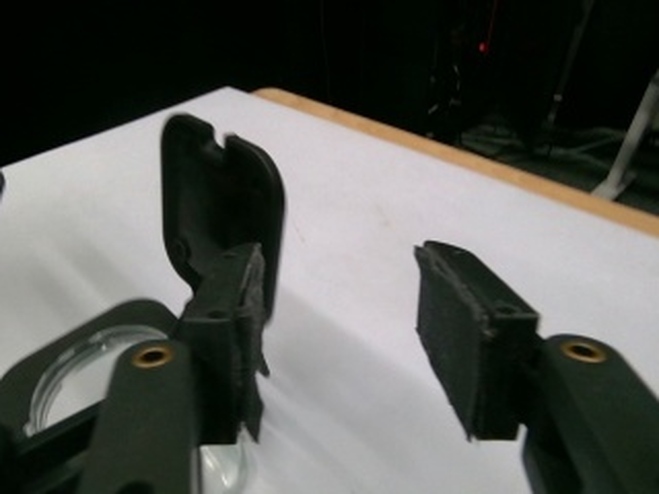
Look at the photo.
- relative depth the point at (347, 153) wrt the lid near (223, 206): 29.8 centimeters
- relative depth the point at (489, 120) wrt the point at (342, 188): 164.8 centimeters
- relative depth the point at (342, 169) wrt the point at (517, 377): 36.8 centimeters
- relative depth the point at (515, 138) wrt the point at (130, 369): 189.9 centimeters
